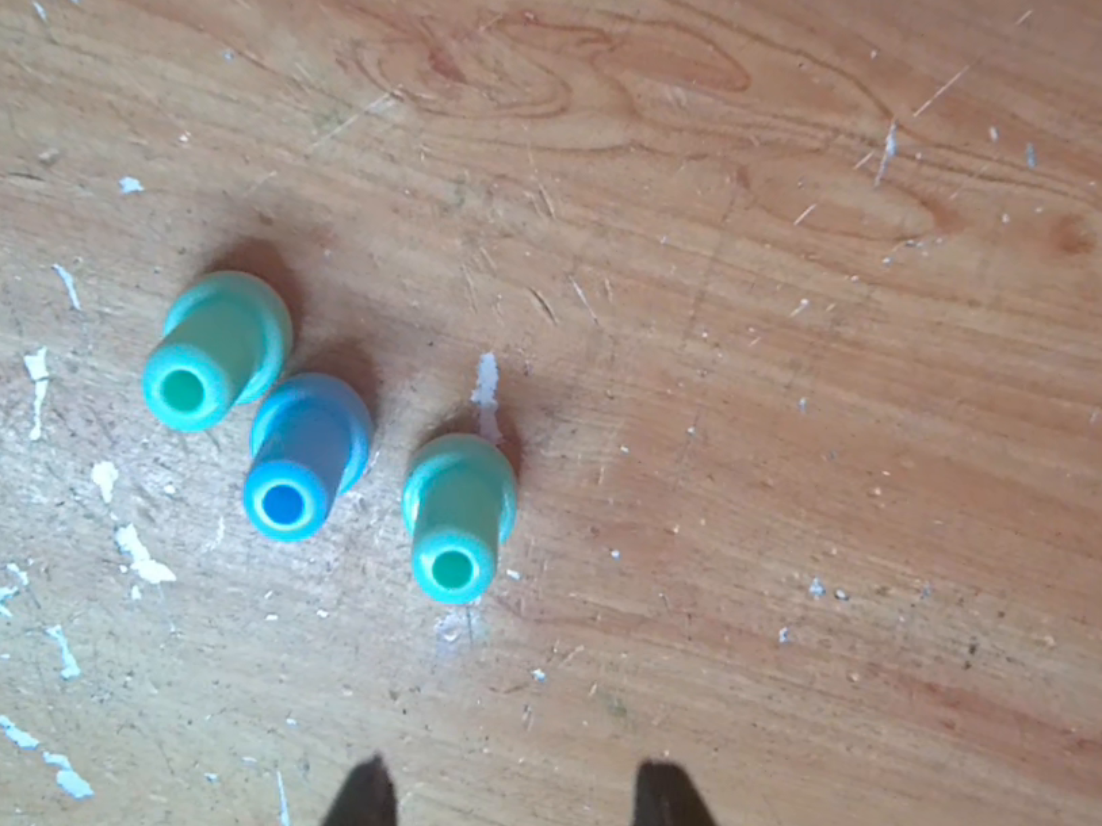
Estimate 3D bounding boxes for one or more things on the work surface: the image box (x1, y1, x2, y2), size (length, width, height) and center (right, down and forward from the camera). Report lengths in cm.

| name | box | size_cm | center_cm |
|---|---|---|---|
| blue plastic peg | [142, 271, 292, 432] | [2.2, 2.1, 3.5] | [-6.7, -1.5, 18.4] |
| blue plastic peg | [402, 435, 517, 604] | [2.3, 2.0, 3.5] | [-2.0, 1.6, 20.0] |

